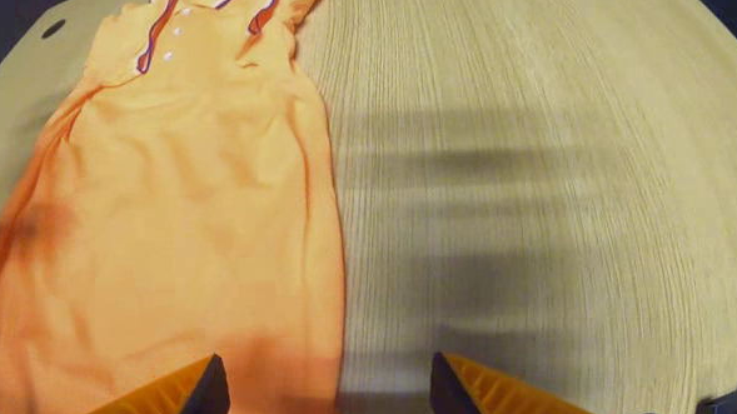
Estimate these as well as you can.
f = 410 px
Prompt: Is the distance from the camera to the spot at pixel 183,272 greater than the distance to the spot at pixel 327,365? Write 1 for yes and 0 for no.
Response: 1

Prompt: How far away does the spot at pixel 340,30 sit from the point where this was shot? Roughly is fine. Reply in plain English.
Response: In this image, the depth of the spot at pixel 340,30 is roughly 0.32 m.

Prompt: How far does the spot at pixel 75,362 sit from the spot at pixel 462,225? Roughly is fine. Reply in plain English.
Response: The segment joining the spot at pixel 462,225 and the spot at pixel 75,362 has a length of 0.26 m.

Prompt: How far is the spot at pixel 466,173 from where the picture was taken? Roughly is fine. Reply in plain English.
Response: The spot at pixel 466,173 sits 0.23 m from the camera.

